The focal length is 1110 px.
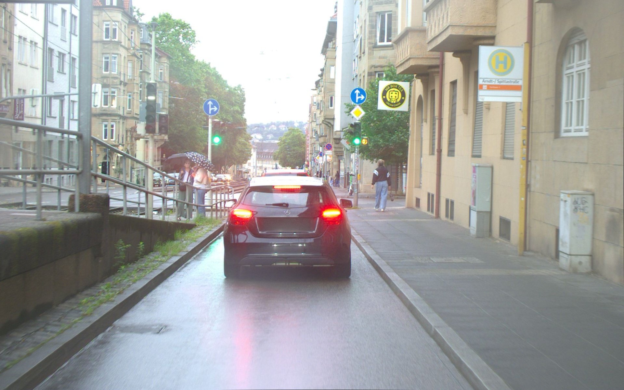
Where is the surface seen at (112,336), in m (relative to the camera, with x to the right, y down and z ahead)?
(-1.81, 1.32, 10.22)

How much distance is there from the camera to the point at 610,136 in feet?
48.7

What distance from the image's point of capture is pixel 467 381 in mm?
8180

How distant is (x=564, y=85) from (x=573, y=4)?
1.54m

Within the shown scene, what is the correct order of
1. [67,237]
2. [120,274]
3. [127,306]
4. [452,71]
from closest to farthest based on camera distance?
[67,237] < [127,306] < [120,274] < [452,71]

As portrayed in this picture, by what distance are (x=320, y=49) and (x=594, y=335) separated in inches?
1186

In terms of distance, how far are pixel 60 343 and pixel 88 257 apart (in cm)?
317

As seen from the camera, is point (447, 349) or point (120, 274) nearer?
point (447, 349)

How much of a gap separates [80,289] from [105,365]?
305 cm

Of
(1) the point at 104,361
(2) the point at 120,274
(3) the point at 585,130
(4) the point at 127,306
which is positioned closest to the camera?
(1) the point at 104,361

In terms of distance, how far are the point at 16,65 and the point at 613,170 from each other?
193 feet

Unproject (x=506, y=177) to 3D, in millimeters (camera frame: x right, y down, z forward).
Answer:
(3956, -261, 22441)

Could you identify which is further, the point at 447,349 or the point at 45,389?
the point at 447,349

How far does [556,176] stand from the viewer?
709 inches

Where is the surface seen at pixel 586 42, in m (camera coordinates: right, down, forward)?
(4.15, -2.21, 16.73)

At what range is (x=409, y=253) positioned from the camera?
1874 centimetres

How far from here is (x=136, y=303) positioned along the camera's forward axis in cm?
1183

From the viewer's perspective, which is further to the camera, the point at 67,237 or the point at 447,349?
the point at 67,237

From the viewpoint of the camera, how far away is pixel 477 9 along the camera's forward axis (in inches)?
903

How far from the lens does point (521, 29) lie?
69.8ft

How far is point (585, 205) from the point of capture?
15105 millimetres

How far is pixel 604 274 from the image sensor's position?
1510 centimetres

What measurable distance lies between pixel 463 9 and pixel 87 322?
14698 mm
